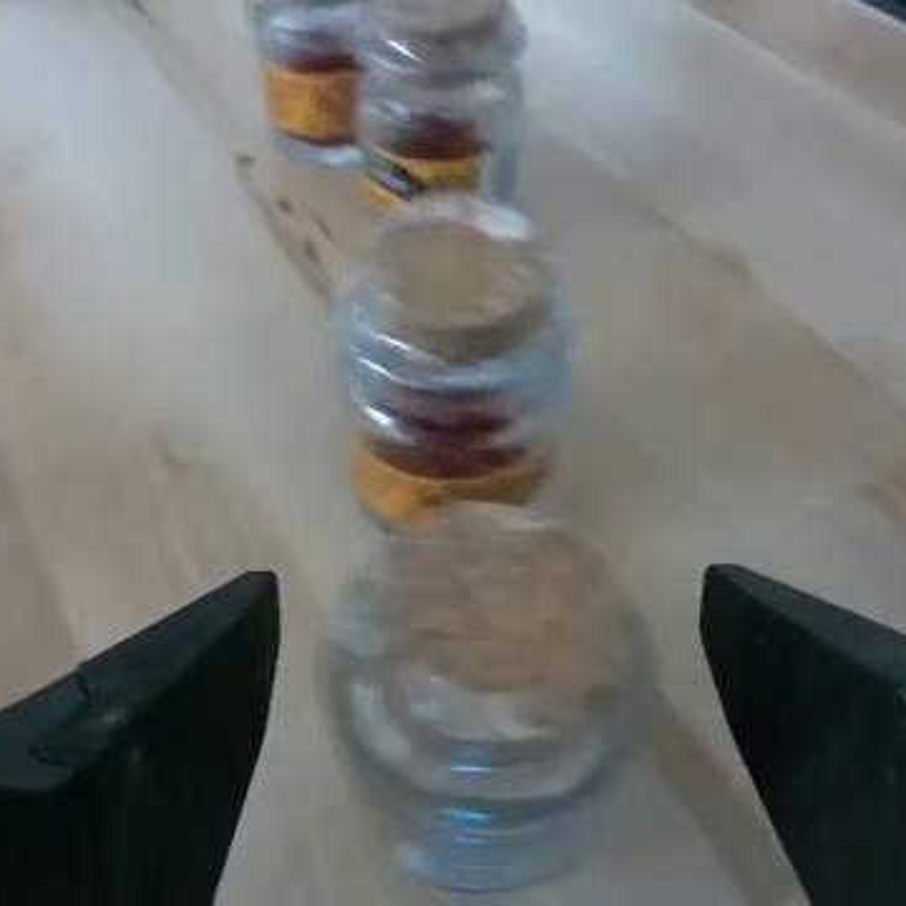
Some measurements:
Q: how much do we translate the arm in the plane normal to the approach direction to target the tan-lidded jar at (451, 313)
A: Correction is 0.2 in left and 1.4 in up.
Q: how much further does the gripper need to advance to be level with the tan-lidded jar at (451, 313)
A: I'd say 1.0 in.
